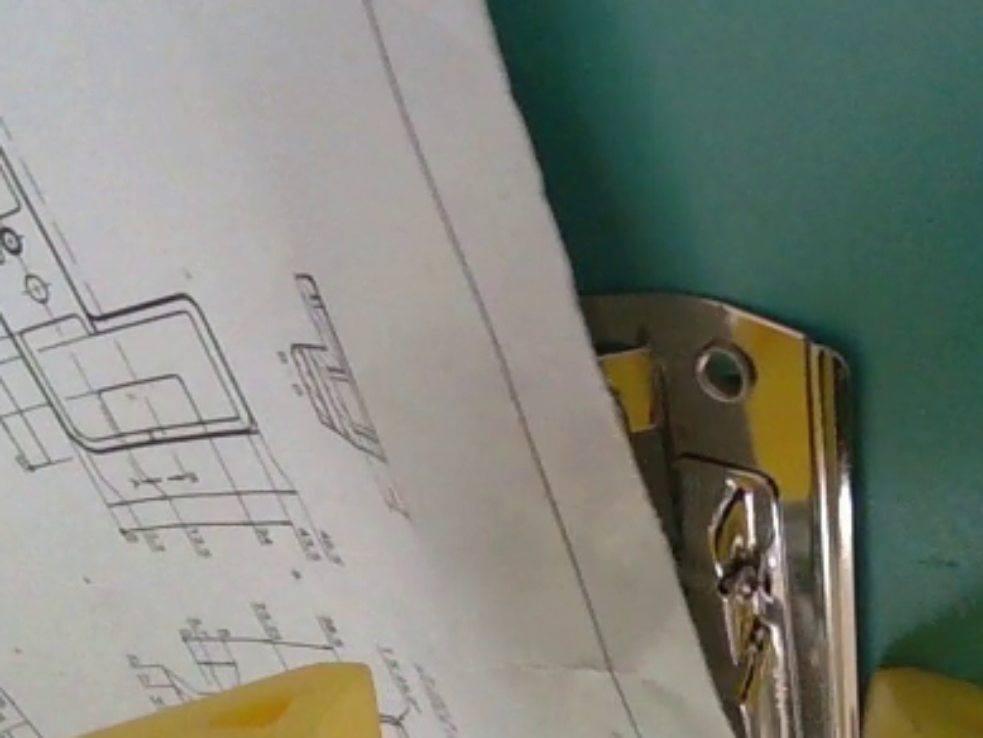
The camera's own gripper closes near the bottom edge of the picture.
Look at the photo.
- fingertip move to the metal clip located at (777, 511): Right 1.4 centimetres; up 2.1 centimetres; forward 0.3 centimetres
